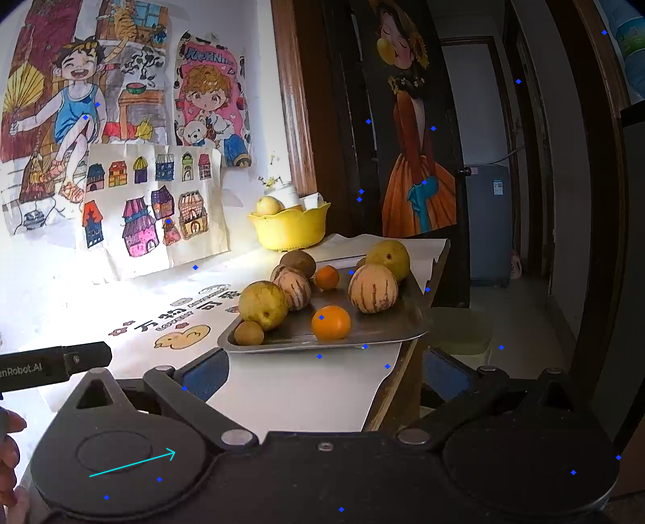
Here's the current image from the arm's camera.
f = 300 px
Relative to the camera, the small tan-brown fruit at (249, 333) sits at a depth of 273 millimetres.
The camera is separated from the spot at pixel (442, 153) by 1254 millimetres.
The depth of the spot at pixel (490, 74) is 1745 millimetres.
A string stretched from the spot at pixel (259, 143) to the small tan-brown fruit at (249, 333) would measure 678 millimetres.
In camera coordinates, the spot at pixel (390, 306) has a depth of 310 millimetres.
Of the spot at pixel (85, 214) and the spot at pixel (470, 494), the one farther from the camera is the spot at pixel (85, 214).
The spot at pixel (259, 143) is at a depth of 780 millimetres.
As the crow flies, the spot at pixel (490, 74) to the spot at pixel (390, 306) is 2540 millimetres.
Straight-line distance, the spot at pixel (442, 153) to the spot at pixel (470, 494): 1462 millimetres.
